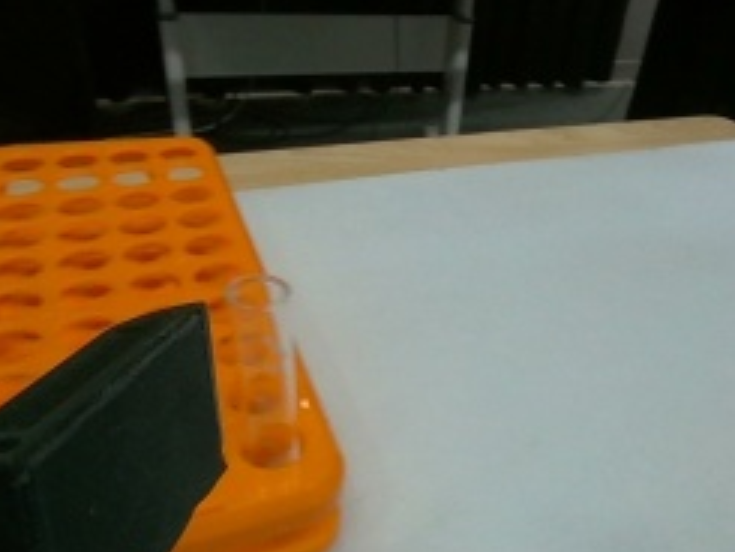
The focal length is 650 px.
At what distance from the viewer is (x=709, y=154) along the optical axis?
52.7 cm

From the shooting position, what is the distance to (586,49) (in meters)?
2.48

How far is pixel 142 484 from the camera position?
0.07 meters

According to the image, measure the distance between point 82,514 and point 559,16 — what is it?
2609 mm

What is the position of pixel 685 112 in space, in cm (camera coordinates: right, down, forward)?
(71.5, -37.1, 139.3)

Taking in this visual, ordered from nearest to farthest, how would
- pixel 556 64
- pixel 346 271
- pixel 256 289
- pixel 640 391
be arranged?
1. pixel 256 289
2. pixel 640 391
3. pixel 346 271
4. pixel 556 64

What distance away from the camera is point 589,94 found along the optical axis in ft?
8.38

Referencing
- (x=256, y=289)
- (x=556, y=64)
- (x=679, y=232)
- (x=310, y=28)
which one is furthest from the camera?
(x=556, y=64)

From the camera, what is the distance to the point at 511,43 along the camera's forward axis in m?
2.37

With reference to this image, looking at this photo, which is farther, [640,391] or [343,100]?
[343,100]

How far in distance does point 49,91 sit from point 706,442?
168.0 cm

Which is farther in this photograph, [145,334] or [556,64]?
[556,64]

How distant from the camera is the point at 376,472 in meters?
0.24

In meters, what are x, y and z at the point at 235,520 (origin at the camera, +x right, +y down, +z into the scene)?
(-0.034, 0.065, 0.176)

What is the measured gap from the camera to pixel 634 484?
24.0cm

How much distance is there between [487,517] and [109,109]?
79.92 inches

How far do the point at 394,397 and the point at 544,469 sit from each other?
0.227 feet

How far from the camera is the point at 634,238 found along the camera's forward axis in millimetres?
400

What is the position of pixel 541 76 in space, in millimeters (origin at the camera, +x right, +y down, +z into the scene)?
(676, -772, 2482)

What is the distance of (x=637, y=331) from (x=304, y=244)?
18.6 centimetres

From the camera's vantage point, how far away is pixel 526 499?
0.23 metres

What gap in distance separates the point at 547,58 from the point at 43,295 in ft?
8.16

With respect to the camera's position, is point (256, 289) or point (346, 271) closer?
point (256, 289)
